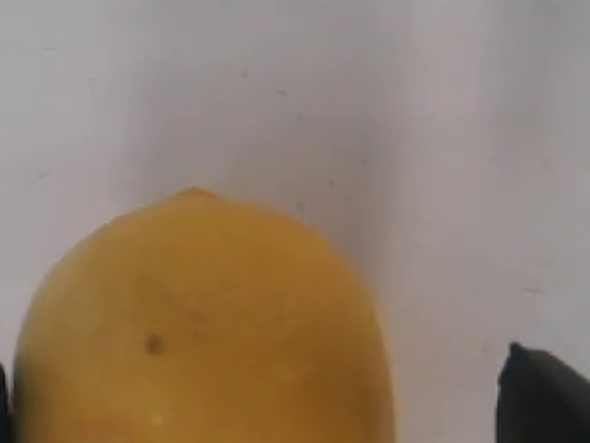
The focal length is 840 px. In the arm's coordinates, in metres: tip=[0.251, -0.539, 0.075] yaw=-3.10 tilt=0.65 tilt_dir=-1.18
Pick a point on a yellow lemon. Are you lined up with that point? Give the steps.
Yellow lemon: at (204, 412)
Spot straight below the gripper: (255, 410)
Error right in the image ≈ 0.000 m
Error up in the image ≈ 0.000 m
Image right, in the arm's axes = (cos(yaw), sin(yaw)) = (cos(-3.10), sin(-3.10)) = (-0.999, -0.042)
Image up, in the arm's axes = (-sin(yaw), cos(yaw)) = (0.042, -0.999)
Move = error right × image right + error up × image up = 0.000 × (-0.999, -0.042) + 0.000 × (0.042, -0.999) = (0.000, 0.000) m
Target = tip + move = (0.251, -0.539) + (0.000, 0.000) = (0.251, -0.539) m
Distance to move = √(0.000² + 0.000²) = 0.000 m
Lined up (within 0.02 m)? 0.000 < 0.02, so yes
